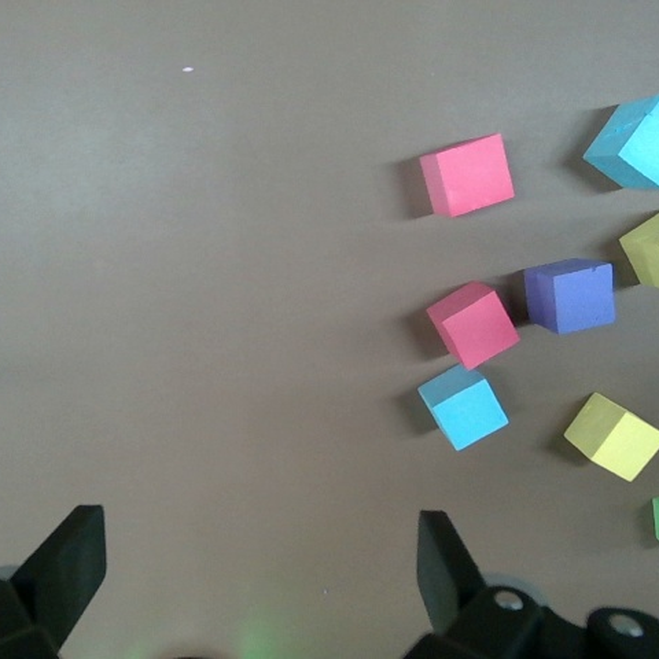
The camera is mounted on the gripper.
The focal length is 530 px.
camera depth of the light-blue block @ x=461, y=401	54.0 cm
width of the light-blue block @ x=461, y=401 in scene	6.4 cm
